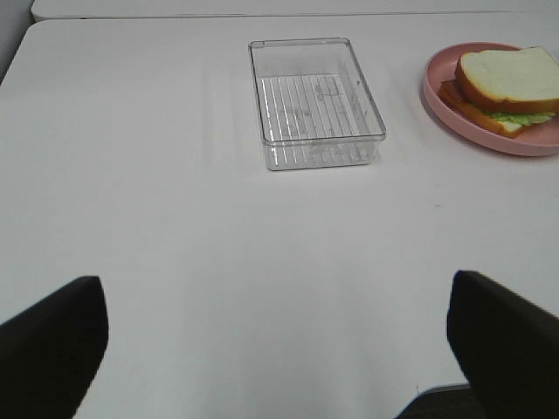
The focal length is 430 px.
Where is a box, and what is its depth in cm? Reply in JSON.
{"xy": [314, 100], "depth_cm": 56.5}
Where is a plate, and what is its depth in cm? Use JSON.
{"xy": [472, 122], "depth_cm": 53.8}
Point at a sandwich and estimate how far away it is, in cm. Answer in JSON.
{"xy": [507, 86], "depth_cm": 50.7}
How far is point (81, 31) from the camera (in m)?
0.643
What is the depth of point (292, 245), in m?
0.422
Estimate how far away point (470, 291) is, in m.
0.110
